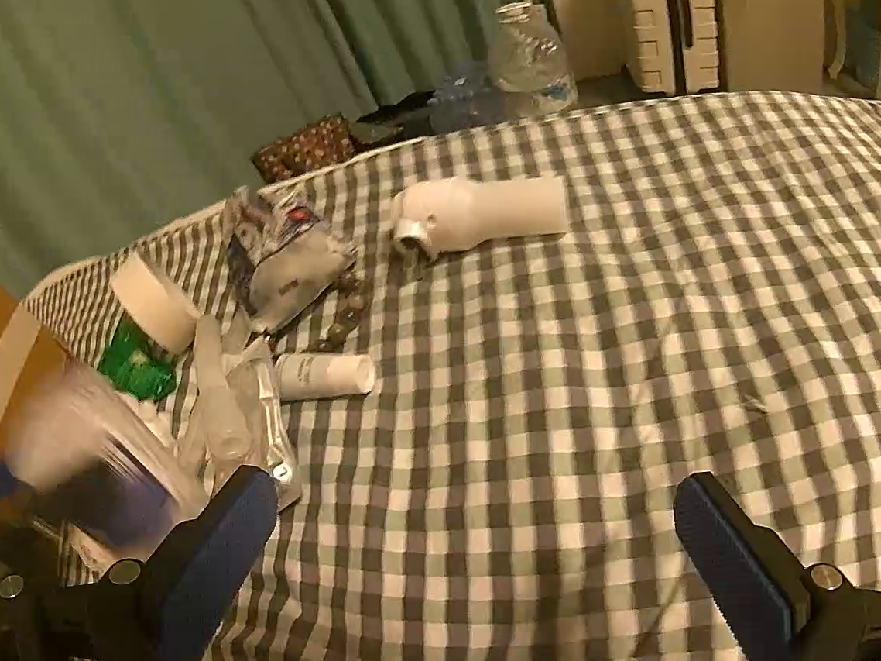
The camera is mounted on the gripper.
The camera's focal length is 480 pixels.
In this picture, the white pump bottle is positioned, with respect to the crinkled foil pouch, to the right.
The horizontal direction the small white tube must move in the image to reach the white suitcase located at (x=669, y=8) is right.
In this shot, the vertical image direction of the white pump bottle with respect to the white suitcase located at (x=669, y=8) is down.
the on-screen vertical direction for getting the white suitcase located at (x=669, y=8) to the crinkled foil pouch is down
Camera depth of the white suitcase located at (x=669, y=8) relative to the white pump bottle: farther.
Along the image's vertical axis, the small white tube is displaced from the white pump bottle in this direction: down.
